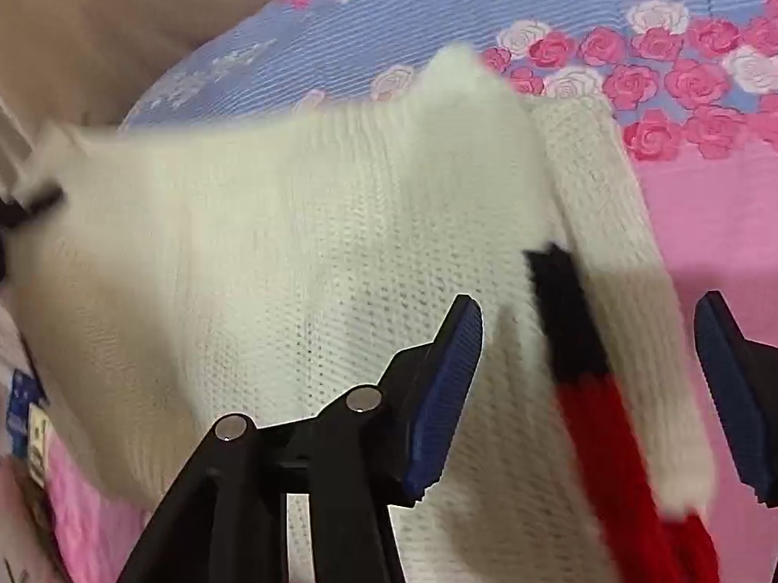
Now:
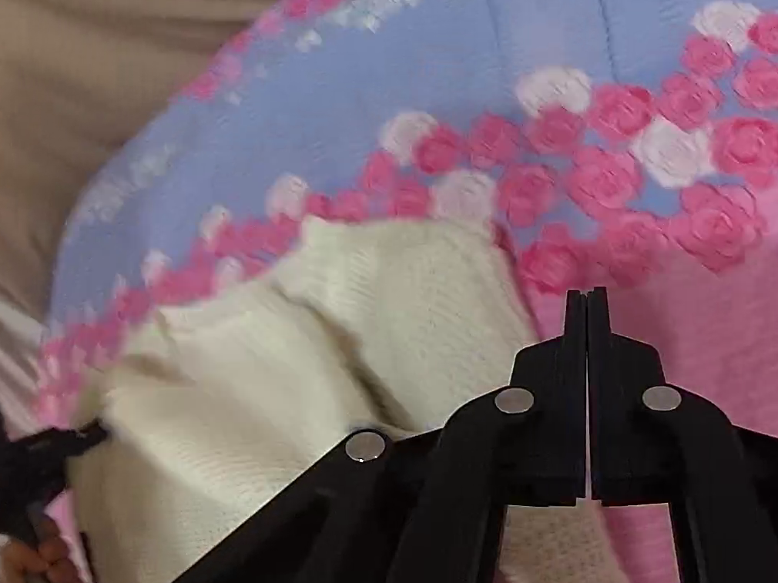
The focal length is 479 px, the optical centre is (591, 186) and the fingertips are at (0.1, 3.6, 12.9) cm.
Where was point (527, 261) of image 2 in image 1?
[629, 135]
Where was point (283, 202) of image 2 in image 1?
[389, 87]
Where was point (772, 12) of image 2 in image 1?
out of view
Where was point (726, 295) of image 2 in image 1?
out of view
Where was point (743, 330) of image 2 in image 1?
out of view
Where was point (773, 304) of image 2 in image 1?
out of view
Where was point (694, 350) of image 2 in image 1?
[762, 212]
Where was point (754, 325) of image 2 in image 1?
out of view
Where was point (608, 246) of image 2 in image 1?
[698, 129]
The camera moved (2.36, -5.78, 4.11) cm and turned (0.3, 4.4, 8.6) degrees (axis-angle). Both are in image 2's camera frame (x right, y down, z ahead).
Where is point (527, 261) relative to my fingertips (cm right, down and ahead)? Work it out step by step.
In image 1: (629, 135)
Lens distortion: small
With the camera's turn undone = (629, 135) rotated by (-0.3, -4.4, -8.6) degrees = (584, 135)
Disparity in y = 135 - 261 = -126 px
Pixels from centre = 135 - 186 = -51 px
Depth = (focal length · move down - pixels from centre · move ahead) / disparity = (479 · (-5.78) - (-51) · 4.11) / (-126) = (-2768.62 - (-209.61)) / (-126) = -2559.01 / (-126) = 20.3 cm
Right of the camera = (x - centre x) · depth / focal length = (527 - 591) · 20.3 / 479 = -2.7 cm
Down from the camera = (y - centre y) · depth / focal length = (261 - 186) · 20.3 / 479 = 3.2 cm
Offset = (right, down, depth) - fingertips = (-2.7, 3.2, 20.3) - (0.1, 3.6, 12.9) = (-2.8, -0.4, 7.4) cm
Is that point where the fingertips would close? no
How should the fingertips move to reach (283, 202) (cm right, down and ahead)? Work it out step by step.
In image 1: (389, 87)
Lens distortion: too large to triangulate
Estimated depth ≈ 26.8 cm
Right of the camera ≈ -20.2 cm
Down from the camera ≈ 1.1 cm
Offset = (right, down, depth) - fingertips = (-20.2, 1.1, 26.8) - (0.1, 3.6, 12.9) = (-20.3, -2.5, 13.9) cm
Is that point where the fingertips would close? no
